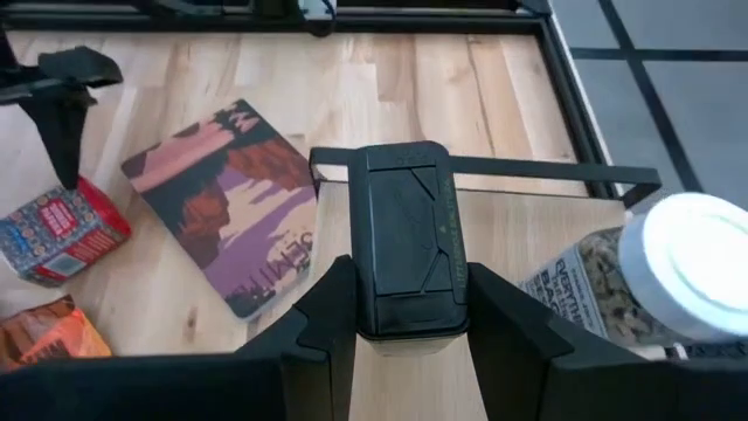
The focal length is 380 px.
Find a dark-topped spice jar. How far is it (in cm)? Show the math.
Location: (408, 234)
Opposite edges: (401, 143), (414, 336)
Size in the image = √((414 − 401)² + (336 − 143)²) = 193 px
Actual size ≈ 5.5 cm
Depth = focal length × actual size / size in the image = 380 × 5.5 / 193 = 10.8 cm
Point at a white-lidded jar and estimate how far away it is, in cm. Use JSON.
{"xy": [685, 269], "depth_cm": 10.9}
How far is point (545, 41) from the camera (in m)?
0.505
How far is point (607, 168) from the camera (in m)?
0.213
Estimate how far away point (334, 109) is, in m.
0.453
